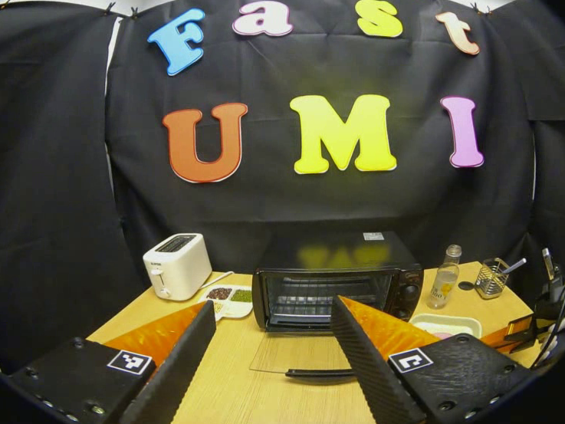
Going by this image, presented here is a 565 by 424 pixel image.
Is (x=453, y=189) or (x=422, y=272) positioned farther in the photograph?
(x=453, y=189)

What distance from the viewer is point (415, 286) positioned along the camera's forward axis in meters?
0.38

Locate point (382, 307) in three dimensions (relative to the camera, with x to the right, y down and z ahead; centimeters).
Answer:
(19.8, 21.7, 42.8)

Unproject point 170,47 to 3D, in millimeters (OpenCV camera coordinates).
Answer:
(-391, -662, 611)

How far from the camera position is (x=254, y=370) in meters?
0.36

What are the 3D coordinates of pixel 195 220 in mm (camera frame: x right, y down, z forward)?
(-276, 35, 746)

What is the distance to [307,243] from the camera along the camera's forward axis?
1.703ft

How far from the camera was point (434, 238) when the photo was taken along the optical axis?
2.325ft

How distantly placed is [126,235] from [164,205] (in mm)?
205

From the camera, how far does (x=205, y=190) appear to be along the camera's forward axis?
72.4cm

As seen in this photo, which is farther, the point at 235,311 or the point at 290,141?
the point at 290,141

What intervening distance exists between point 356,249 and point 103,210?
74.1cm

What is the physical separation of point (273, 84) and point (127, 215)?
2.274 feet

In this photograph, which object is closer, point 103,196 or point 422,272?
point 422,272

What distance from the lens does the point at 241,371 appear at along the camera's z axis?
0.36 metres

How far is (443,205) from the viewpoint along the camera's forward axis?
672 mm

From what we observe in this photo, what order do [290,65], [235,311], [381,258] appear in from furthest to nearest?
[290,65] > [235,311] > [381,258]

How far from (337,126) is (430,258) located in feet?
1.92

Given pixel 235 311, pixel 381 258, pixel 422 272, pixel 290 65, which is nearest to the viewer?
pixel 422 272

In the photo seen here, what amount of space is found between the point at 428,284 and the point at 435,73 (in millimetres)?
755

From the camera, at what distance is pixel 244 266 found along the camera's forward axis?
77.5 centimetres

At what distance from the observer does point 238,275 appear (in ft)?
2.25

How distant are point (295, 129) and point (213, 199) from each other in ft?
1.13
